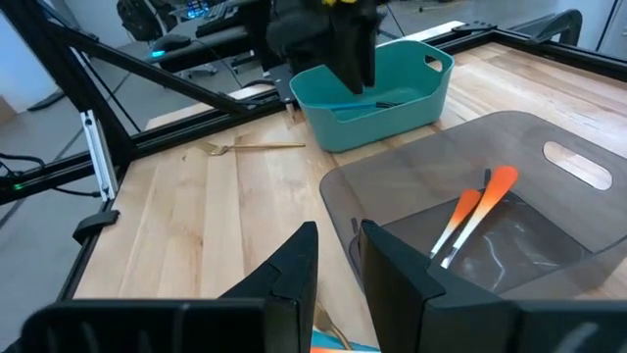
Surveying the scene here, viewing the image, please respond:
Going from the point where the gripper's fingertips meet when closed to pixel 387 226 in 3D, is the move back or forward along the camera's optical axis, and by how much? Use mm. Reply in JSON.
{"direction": "forward", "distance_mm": 211}

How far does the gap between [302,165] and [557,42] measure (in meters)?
0.46

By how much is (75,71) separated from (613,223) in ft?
2.20

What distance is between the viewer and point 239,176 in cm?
45.5

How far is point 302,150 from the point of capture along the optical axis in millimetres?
471

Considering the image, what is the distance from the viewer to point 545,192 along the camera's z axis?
0.997 ft

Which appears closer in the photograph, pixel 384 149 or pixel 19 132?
pixel 384 149

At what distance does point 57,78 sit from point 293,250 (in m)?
0.56

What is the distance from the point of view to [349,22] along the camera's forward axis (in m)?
0.32

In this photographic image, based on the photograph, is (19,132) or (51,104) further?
(51,104)

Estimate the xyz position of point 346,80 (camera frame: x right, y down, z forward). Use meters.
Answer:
(0.039, -0.107, 0.352)

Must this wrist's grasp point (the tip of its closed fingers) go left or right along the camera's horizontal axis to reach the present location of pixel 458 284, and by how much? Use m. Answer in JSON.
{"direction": "right", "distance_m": 0.019}

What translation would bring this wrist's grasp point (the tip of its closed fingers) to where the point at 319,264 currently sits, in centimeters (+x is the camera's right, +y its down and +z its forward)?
(-0.2, 6.4, 19.7)

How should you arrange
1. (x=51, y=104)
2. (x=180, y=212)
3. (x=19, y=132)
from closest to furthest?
(x=180, y=212), (x=19, y=132), (x=51, y=104)

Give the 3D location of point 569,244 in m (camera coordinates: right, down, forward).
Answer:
(0.212, 0.055, 0.259)

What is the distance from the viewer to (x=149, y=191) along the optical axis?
478 millimetres

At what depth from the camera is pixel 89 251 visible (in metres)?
0.40

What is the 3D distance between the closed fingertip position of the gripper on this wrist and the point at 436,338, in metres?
0.05

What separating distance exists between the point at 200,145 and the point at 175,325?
1.824 feet

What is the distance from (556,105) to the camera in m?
0.41

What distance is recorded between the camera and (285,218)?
1.200 feet

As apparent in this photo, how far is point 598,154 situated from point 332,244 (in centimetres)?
29.3

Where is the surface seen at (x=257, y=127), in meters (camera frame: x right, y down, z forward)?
(-0.094, -0.087, 0.560)

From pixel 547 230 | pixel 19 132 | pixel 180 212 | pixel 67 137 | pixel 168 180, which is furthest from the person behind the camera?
pixel 19 132

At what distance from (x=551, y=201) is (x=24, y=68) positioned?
4.60 metres

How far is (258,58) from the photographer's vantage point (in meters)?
0.97

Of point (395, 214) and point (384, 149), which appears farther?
point (384, 149)
